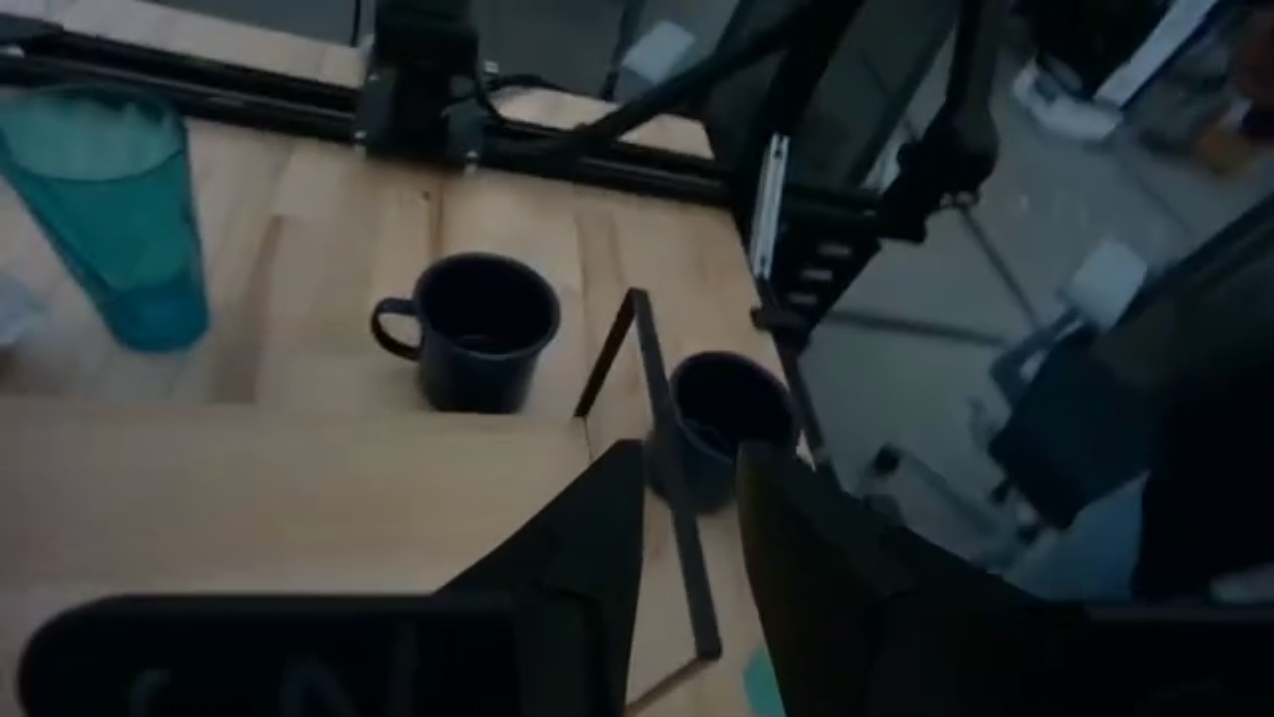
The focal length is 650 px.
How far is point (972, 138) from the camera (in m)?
0.78
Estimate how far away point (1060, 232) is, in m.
3.01
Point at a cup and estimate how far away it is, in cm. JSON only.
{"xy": [484, 309], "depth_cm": 50.1}
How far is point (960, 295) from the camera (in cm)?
236.7
